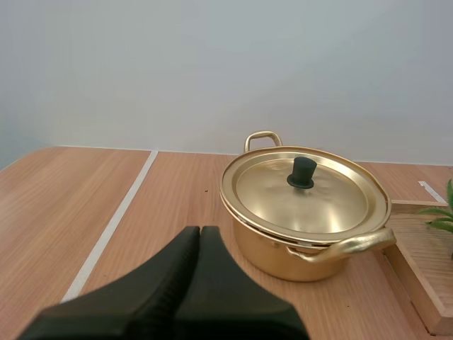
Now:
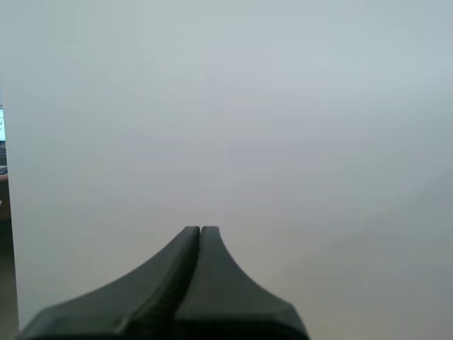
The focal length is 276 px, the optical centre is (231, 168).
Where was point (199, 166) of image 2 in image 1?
out of view
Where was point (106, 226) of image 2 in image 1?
[42, 15]
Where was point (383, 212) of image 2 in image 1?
out of view
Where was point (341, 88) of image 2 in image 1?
out of view
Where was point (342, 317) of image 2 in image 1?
[378, 140]
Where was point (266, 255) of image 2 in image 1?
[284, 52]
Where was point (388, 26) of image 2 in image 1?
out of view
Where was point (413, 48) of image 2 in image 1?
out of view
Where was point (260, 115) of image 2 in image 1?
out of view
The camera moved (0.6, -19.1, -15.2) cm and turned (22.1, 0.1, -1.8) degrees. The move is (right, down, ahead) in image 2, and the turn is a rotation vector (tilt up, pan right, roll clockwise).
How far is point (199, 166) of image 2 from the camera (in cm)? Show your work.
In image 1: out of view, so can't triangulate
Estimated depth ≈ 56.1 cm
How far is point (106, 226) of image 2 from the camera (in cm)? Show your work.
In image 1: (42, 15)
Lens distortion: small
With the camera's turn undone = (42, 15) rotated by (-22.1, -0.1, 1.8) degrees = (67, 130)
Shift in y = 130 - 226 = -96 px
Pixels from centre = 130 - 168 = -38 px
Depth = (focal length · move down - pixels from centre · move ahead) / shift = (276 · (-19.1) - (-38) · (-15.2)) / (-96) = (-5271.6 - 577.6) / (-96) = -5849.2 / (-96) = 60.9 cm
